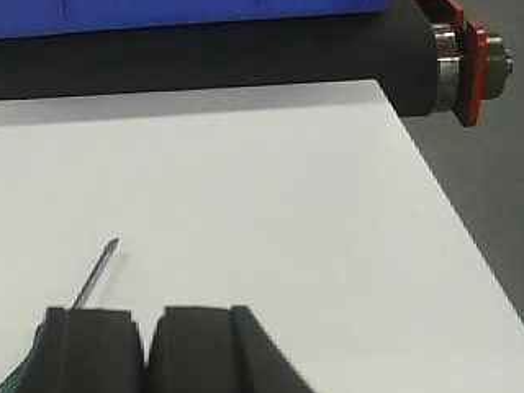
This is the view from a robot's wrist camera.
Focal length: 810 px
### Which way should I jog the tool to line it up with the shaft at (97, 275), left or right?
Left.

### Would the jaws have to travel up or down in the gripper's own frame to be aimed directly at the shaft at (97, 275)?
Down.

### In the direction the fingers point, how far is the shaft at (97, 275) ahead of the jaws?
Around 13.1 inches.

